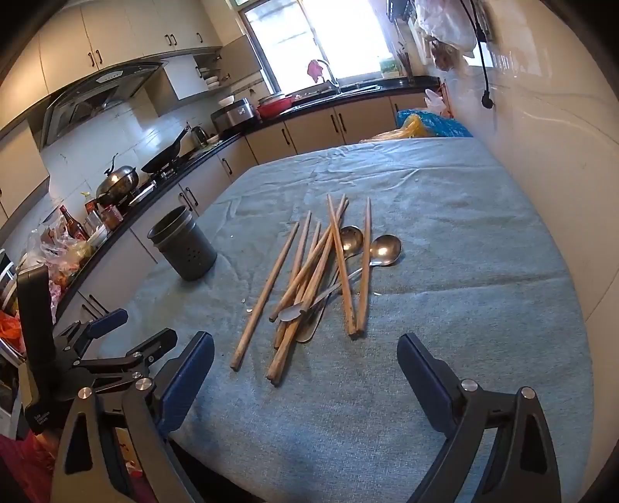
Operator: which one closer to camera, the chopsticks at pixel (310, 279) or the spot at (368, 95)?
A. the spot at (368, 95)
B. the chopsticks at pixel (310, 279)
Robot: B
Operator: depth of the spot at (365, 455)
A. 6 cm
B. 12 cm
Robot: B
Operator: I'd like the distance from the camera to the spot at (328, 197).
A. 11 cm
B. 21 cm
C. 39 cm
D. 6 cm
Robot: C
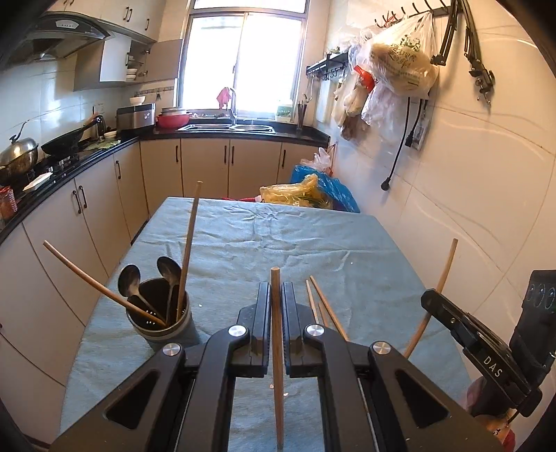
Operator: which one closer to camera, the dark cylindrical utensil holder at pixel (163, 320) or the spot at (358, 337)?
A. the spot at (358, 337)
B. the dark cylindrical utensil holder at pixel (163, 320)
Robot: B
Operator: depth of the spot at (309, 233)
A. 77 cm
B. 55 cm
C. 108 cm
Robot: B
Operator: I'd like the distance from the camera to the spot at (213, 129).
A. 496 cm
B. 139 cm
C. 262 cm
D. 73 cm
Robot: B
